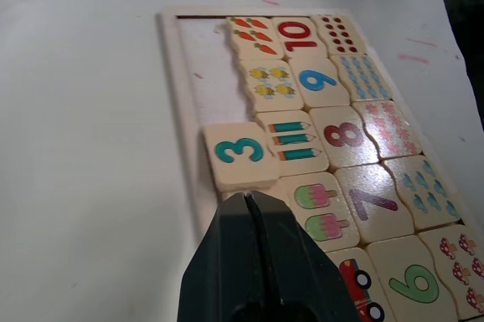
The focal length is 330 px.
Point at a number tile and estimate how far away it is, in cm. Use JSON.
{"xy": [243, 162], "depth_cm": 14.9}
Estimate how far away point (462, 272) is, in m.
0.141
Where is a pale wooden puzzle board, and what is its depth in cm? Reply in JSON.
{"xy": [209, 94], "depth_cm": 17.0}
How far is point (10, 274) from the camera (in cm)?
11.5
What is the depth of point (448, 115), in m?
0.195
